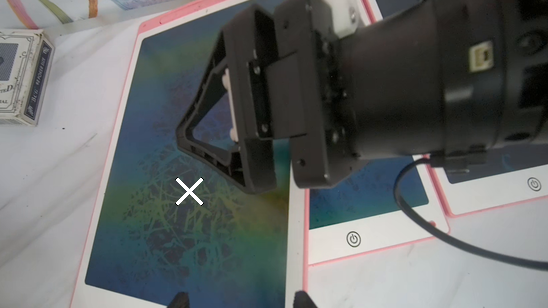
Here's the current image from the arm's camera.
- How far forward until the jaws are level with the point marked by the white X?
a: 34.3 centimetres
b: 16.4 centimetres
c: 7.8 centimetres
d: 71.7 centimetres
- c
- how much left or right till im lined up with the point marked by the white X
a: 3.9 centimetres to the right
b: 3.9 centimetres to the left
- b
